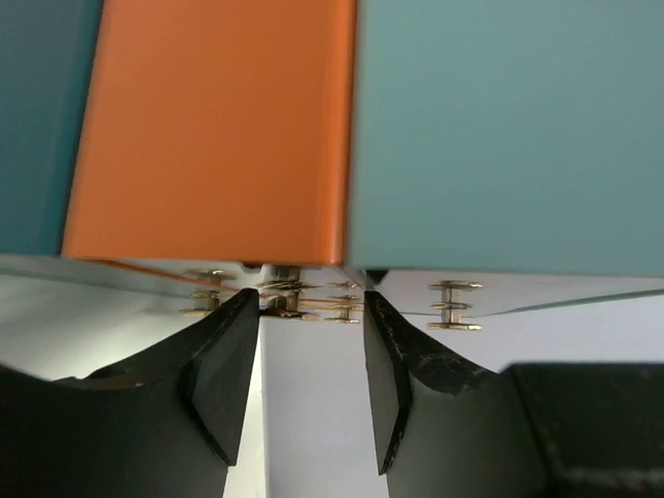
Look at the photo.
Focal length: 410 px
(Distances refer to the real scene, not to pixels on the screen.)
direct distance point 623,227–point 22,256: 0.15 m
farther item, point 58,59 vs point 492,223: point 58,59
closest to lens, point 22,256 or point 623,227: point 623,227
